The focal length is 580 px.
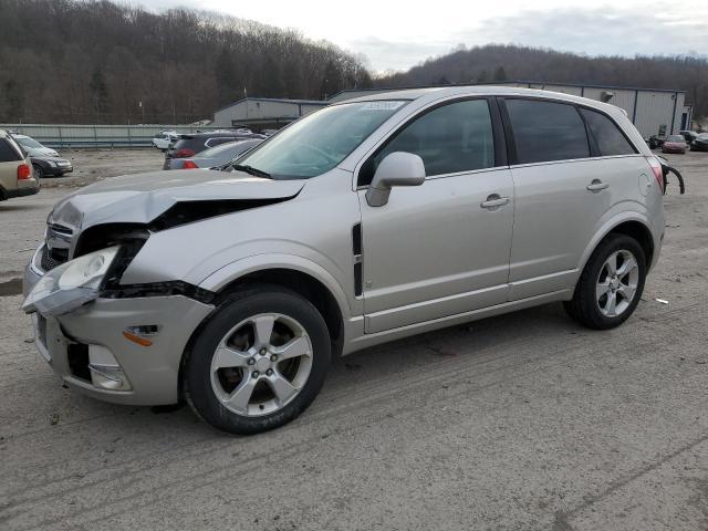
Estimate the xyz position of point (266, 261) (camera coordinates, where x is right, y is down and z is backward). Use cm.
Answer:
(-45, -2, -296)

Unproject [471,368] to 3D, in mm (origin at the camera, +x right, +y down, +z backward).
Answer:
(810, 711, -3994)

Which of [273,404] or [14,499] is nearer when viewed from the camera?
[14,499]

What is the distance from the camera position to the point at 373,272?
3.39 m

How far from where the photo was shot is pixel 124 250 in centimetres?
284

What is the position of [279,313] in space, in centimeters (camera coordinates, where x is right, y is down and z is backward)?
(-39, 25, -303)

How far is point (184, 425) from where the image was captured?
127 inches

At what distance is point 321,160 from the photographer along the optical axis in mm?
3568

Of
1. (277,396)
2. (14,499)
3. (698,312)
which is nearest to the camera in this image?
(14,499)

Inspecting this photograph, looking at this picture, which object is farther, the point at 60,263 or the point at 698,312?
the point at 698,312

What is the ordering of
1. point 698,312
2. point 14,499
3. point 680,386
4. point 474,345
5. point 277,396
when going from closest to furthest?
point 14,499 → point 277,396 → point 680,386 → point 474,345 → point 698,312

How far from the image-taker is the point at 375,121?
365 cm

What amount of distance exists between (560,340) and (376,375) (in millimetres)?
1601

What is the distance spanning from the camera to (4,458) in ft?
9.50

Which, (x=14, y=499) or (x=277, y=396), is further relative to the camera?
(x=277, y=396)

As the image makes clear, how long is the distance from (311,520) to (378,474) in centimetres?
45

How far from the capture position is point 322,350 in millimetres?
3234

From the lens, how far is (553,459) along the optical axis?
9.64 feet

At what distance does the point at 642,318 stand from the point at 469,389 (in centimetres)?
229

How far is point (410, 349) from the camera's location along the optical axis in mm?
4359

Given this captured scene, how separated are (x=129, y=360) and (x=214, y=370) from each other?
399mm

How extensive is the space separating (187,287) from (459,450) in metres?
1.61

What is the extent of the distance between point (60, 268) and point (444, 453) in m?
2.16
